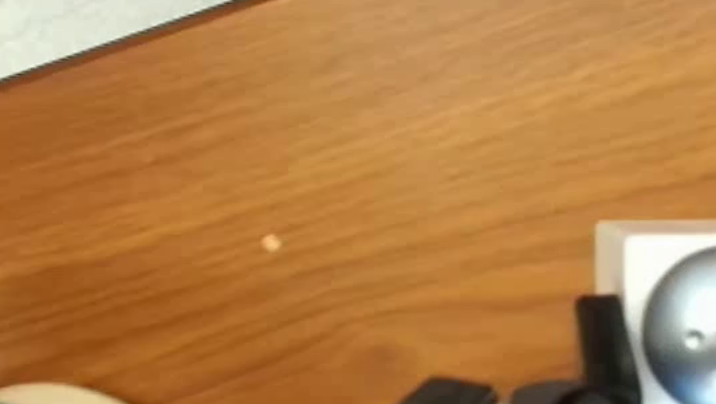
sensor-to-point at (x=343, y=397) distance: 32.3 centimeters.
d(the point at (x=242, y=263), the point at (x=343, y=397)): 5.5 centimeters.
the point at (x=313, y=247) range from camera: 32.4 centimeters.
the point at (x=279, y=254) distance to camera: 32.8 centimeters.
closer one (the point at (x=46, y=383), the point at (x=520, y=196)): The point at (x=520, y=196).
